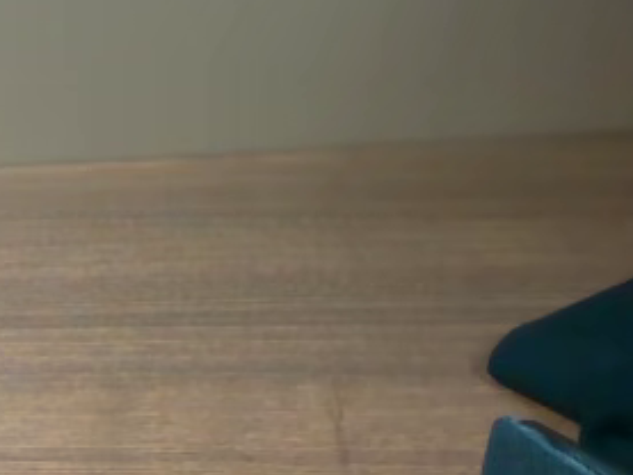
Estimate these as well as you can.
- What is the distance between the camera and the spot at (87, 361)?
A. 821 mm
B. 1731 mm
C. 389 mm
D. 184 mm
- C
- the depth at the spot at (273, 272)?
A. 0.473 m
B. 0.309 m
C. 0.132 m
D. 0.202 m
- A
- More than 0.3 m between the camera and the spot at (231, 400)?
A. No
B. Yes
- B
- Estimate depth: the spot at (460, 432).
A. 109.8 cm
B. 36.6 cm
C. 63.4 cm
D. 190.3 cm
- B
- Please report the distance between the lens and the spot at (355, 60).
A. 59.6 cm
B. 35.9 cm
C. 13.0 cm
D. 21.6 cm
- A
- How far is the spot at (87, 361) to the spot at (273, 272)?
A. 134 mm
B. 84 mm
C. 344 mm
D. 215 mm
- A
